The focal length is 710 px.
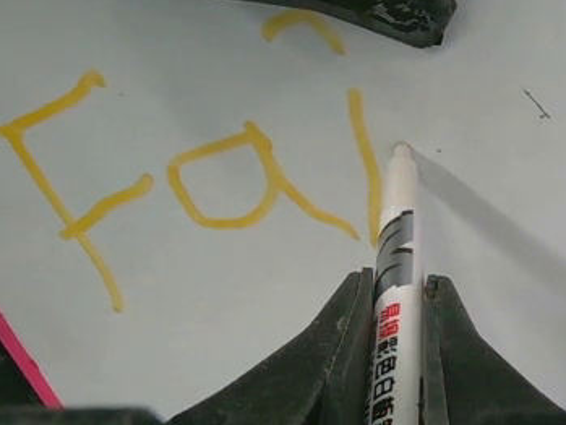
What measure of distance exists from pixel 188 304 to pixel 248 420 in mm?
151

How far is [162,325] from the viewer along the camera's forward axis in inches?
9.18

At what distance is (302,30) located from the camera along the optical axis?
167mm

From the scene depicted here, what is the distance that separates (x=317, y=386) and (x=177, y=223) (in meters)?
0.125

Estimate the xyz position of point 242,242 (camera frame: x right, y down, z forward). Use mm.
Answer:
(-10, 8, 207)

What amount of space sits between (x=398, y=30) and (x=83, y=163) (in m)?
0.096

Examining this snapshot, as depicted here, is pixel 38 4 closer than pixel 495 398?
No

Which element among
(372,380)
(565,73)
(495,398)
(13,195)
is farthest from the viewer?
(13,195)

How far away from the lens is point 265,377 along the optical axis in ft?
0.308

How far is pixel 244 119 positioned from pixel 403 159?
42 mm

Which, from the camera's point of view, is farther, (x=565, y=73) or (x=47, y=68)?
(x=47, y=68)

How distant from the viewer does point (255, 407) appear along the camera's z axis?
0.265 ft

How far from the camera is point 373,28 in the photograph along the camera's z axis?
155 mm

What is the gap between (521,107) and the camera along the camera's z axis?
0.166 metres

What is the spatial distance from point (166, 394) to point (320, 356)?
16.5cm

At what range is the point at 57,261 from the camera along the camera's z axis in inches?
8.95

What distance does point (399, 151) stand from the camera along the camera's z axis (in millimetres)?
176

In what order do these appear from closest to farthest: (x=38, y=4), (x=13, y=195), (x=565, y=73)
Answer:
(x=565, y=73), (x=38, y=4), (x=13, y=195)

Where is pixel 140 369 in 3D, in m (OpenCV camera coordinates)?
(-0.045, 0.052, 0.248)

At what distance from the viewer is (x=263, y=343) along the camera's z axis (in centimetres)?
22.9

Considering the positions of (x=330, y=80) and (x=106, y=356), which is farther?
(x=106, y=356)

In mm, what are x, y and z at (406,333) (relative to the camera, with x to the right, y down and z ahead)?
(21, 21, 119)

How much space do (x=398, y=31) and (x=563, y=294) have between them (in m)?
0.092
